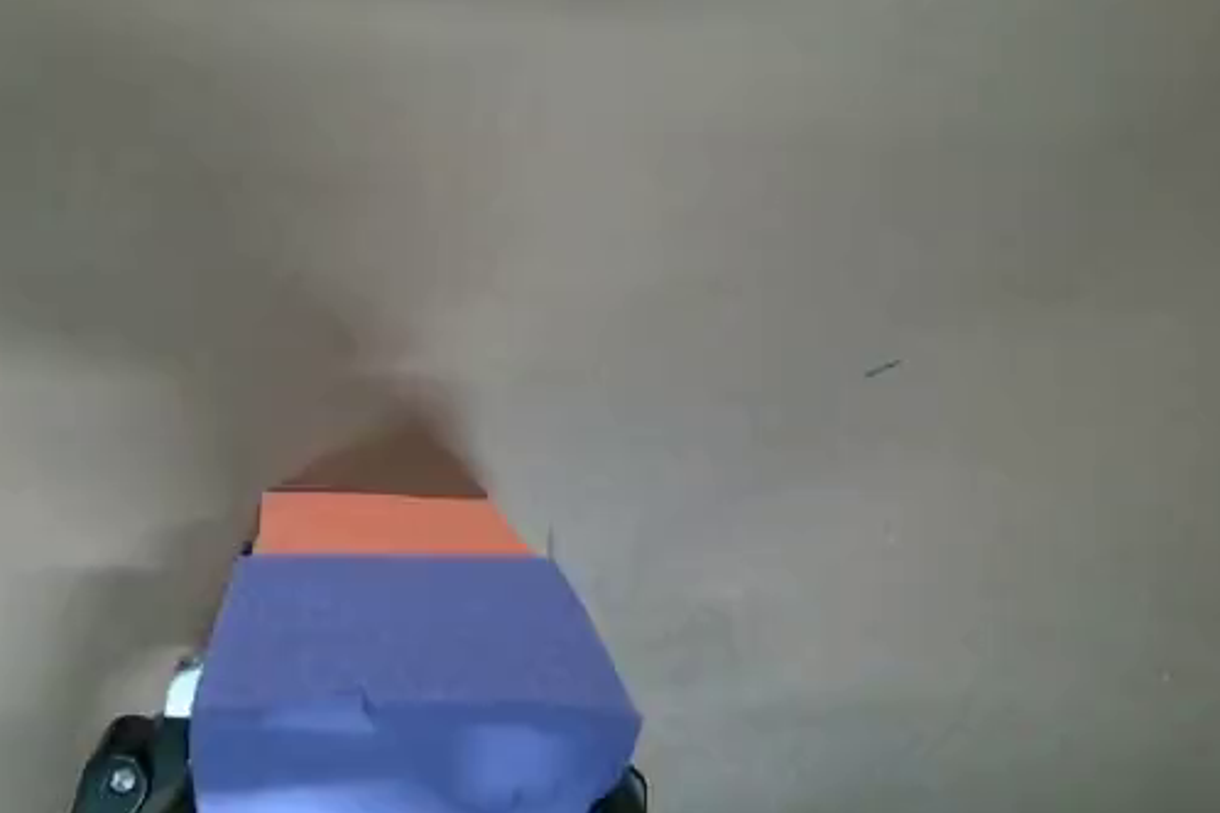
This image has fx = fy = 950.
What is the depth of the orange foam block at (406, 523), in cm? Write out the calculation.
Physical size ≈ 6.0 cm
Opposite edges: (261, 521), (511, 526)
Size in the image = √((511 − 261)² + (526 − 521)²) = 250 px
Distance from the camera = focal length × physical size / size in the image = 950 × 6.0 / 250 = 22.8 cm
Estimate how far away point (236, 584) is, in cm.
15.6
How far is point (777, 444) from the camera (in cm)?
26.2
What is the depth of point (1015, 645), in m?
0.285
